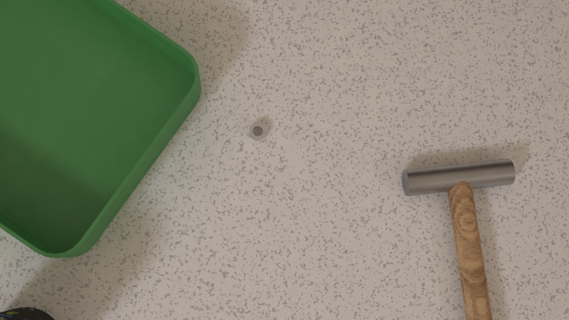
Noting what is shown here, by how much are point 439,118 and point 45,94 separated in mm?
403

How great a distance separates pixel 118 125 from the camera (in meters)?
0.678

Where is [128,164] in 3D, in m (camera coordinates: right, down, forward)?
(-0.155, 0.005, 0.673)

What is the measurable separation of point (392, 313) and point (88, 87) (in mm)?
381

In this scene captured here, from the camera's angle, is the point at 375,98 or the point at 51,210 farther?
the point at 375,98

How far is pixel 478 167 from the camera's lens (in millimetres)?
681

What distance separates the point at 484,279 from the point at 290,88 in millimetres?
272

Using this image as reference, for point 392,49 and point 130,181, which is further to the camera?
point 392,49

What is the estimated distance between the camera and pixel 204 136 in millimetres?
687

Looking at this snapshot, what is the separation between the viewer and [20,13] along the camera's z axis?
68.5 centimetres

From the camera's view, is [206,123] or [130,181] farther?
[206,123]

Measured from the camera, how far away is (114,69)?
685mm

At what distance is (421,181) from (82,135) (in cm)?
34.1

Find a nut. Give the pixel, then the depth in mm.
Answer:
(260, 126), 684 mm

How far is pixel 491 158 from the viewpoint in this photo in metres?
0.709

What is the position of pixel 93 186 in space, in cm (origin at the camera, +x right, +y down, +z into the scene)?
(-18.8, 2.6, 66.8)

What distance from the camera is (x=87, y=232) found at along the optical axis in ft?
1.996

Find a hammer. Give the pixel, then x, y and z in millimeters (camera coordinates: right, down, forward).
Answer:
(464, 218), at (179, 58, 672)

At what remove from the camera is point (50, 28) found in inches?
27.00
